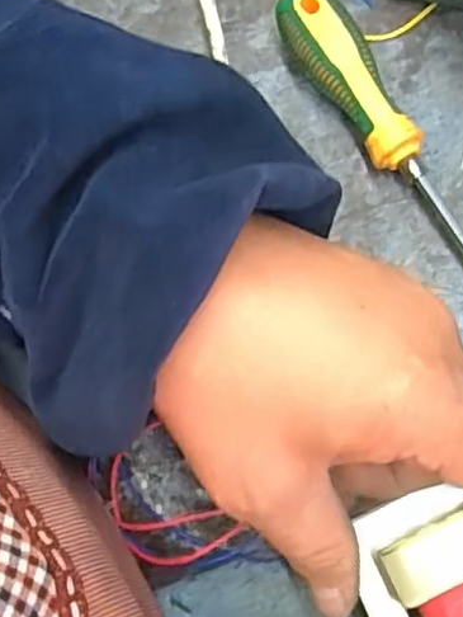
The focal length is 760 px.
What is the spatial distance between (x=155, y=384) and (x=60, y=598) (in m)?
0.059

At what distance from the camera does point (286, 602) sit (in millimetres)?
293

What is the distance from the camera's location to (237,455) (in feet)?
0.696

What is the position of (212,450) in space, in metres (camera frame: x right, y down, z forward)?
(-0.004, 0.038, 0.214)

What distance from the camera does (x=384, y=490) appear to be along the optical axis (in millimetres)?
255

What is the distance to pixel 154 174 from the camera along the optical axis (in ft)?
0.716

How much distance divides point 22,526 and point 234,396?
0.064 metres

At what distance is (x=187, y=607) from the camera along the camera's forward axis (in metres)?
0.299

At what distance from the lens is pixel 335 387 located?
199mm

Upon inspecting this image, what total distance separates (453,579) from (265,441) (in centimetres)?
7.8

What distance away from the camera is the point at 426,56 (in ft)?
1.070

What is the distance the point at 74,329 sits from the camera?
8.28 inches

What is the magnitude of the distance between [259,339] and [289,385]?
0.048 feet

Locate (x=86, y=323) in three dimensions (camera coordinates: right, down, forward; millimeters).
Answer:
(-36, 4, 208)

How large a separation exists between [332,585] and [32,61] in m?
0.184

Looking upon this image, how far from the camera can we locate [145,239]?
0.651 feet

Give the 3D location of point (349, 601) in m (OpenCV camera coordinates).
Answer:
(0.039, 0.094, 0.247)

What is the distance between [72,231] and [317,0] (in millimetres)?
168
